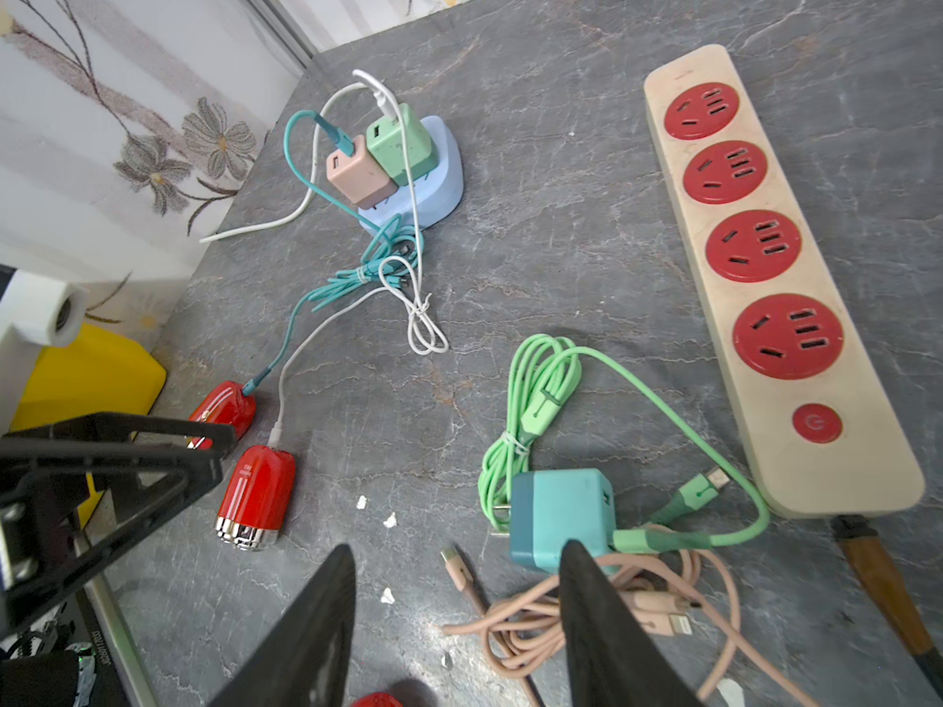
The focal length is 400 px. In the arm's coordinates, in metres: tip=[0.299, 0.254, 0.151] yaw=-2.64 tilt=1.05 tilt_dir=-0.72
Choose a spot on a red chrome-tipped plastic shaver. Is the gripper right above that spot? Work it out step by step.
Red chrome-tipped plastic shaver: at (255, 495)
Spot straight below the gripper: (593, 572)
Gap right in the image ≈ -0.235 m
Gap up in the image ≈ 0.044 m
Image right, in the arm's axes = (cos(yaw), sin(yaw)) = (cos(-2.64), sin(-2.64)) = (-0.877, -0.481)
Image up, in the arm's axes = (-sin(yaw), cos(yaw)) = (0.481, -0.877)
Move = gap right × image right + gap up × image up = -0.235 × (-0.877, -0.481) + 0.044 × (0.481, -0.877) = (0.227, 0.074) m
New position = tip + move = (0.299, 0.254) + (0.227, 0.074) = (0.526, 0.328) m
Distance to move = √(0.227² + 0.074²) = 0.239 m
Lined up (within 0.02 m)? 0.239 ≥ 0.02, so no
